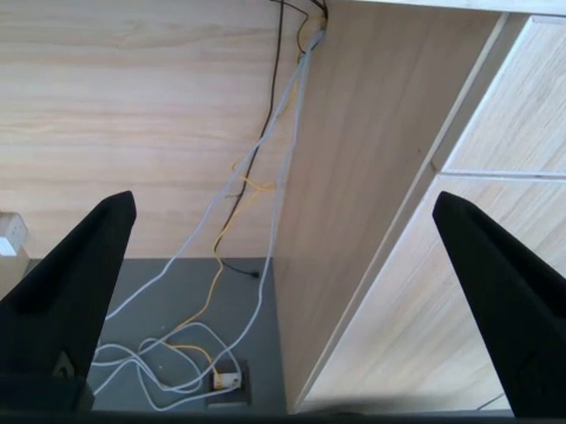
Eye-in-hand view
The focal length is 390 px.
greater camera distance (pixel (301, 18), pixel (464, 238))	pixel (301, 18)
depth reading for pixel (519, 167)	37cm
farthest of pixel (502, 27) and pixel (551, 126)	pixel (551, 126)
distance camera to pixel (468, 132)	33cm
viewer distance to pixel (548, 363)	8cm
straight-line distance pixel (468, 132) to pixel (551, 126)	7cm
